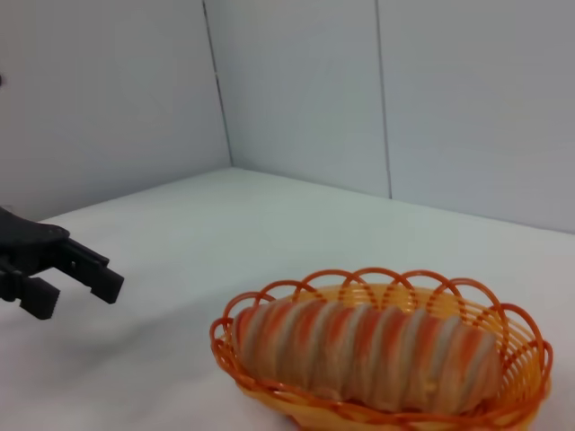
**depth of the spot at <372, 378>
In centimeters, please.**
The spot at <372, 378> sits about 26.1 cm away.

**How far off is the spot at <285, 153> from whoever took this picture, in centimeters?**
84.4 cm or so.

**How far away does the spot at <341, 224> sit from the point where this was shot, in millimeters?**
Its depth is about 614 mm.

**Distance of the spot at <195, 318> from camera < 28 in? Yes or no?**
Yes

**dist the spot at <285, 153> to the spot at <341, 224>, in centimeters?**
Close to 26.3 cm.

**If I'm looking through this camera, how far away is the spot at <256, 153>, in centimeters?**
The camera is 91.8 cm from the spot at <256, 153>.

